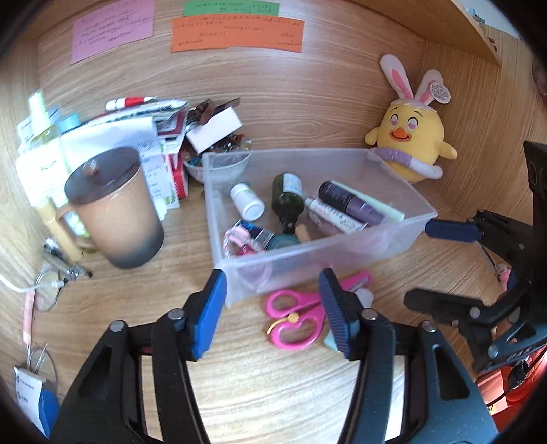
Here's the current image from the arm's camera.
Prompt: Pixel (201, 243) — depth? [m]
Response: It's about 0.240 metres away.

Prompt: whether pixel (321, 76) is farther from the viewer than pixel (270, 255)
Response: Yes.

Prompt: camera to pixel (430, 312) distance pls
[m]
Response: About 0.091 metres.

